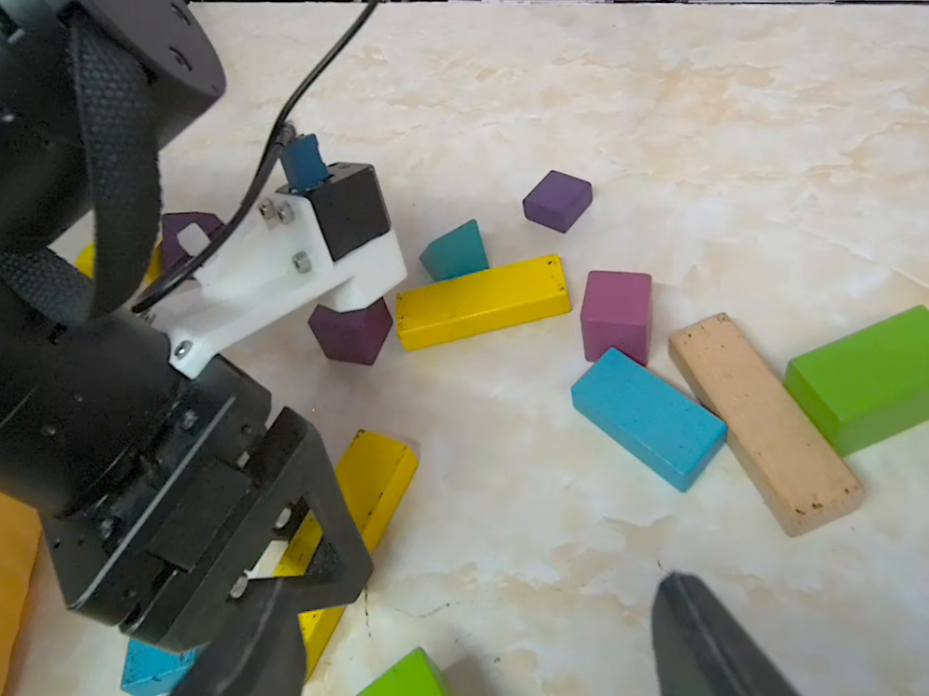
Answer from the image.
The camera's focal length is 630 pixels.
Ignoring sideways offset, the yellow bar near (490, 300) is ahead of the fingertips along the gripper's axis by 22.1 centimeters.
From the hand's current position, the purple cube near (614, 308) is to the right.
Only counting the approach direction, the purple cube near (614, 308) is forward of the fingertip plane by 18.5 centimeters.
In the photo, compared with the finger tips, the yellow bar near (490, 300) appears higher.
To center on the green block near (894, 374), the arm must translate right.
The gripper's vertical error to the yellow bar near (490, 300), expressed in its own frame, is 7.4 centimeters down.
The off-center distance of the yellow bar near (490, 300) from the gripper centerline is 0.5 centimeters right.
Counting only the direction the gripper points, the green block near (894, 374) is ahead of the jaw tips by 13.5 centimeters.
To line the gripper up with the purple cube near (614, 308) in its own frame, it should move 6.1 centimeters right and 5.7 centimeters down.
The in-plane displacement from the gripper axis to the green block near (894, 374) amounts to 15.8 centimeters right and 5.4 centimeters down.
